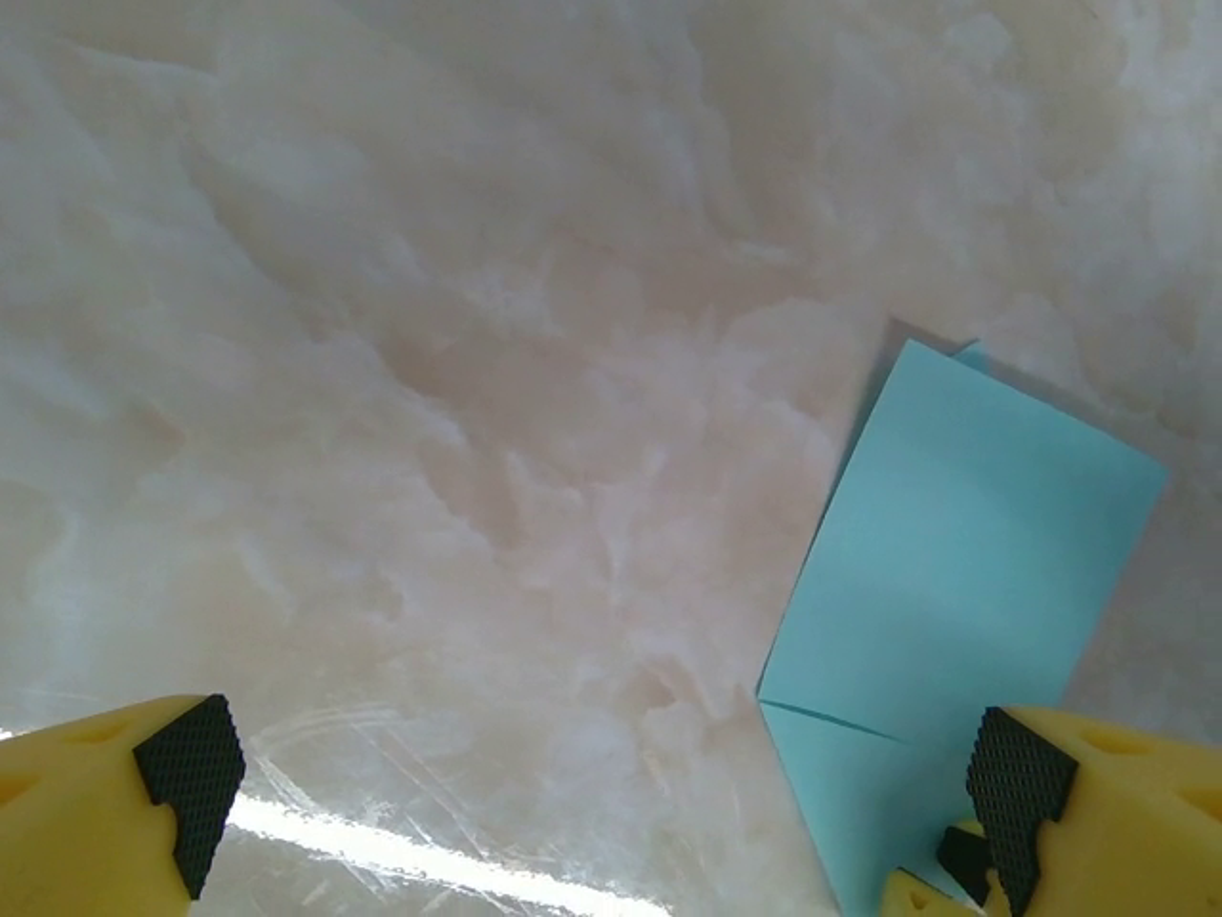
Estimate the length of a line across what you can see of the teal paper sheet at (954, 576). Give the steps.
Physical size ≈ 13.9 cm
Edge pixels: (820, 853), (1040, 401)
Size in pixels = √((1040 - 820)² + (853 - 401)²) = 503 px
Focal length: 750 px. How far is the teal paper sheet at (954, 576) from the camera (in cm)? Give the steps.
Distance = focal length · physical size / size in pixels = 750 · 13.9 / 503 = 20.7 cm
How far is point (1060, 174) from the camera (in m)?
0.206
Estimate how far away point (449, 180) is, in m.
0.155
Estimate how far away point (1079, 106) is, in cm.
20.6
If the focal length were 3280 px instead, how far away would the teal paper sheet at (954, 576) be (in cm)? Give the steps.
Distance = focal length · physical size / size in pixels = 3280 · 13.9 / 503 = 90.6 cm
